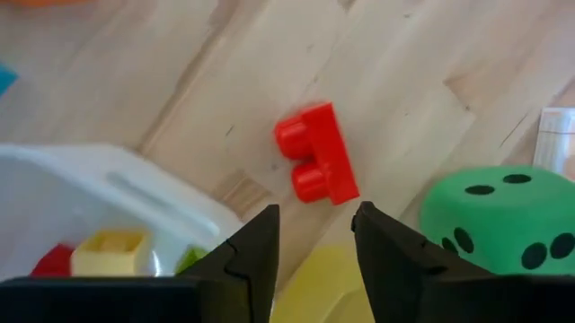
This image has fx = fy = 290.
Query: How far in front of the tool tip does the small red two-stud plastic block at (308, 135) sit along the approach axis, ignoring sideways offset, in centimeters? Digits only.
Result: 7.5
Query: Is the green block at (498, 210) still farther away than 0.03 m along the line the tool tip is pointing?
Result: yes
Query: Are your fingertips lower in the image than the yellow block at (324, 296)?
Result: no
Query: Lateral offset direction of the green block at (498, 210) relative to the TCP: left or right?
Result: right
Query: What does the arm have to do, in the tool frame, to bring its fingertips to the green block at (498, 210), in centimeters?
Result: 11.3 right, then 2.8 down, then 5.4 forward
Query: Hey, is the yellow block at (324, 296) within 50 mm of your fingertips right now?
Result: no
